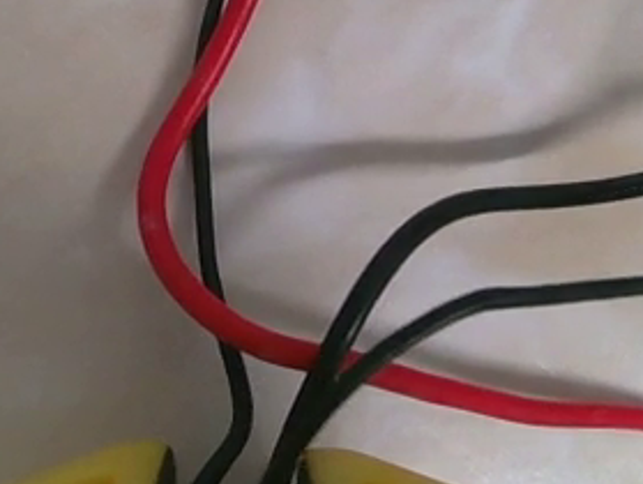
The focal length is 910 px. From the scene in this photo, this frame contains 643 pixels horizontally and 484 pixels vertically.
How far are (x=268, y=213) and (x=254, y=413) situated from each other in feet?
0.071

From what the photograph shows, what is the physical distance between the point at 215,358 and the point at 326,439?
0.051ft

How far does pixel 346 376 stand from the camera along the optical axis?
0.100 m

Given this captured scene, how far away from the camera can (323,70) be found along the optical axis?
102mm

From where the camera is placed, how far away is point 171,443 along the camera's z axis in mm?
97

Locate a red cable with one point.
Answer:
(203,61)

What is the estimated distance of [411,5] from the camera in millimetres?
106

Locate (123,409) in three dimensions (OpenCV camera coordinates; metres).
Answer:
(-0.021, 0.017, 0.095)

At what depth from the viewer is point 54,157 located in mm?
92

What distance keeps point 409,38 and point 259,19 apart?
18 mm

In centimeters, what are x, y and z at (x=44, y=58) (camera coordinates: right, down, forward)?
(-2.9, -1.9, 9.1)

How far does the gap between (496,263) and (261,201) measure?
3.0 centimetres

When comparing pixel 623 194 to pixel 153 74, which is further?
pixel 623 194

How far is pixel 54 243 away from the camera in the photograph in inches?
3.61

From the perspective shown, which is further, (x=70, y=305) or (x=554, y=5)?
(x=554, y=5)

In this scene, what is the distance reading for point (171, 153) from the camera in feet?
0.308

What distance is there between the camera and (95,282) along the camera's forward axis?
3.68 inches
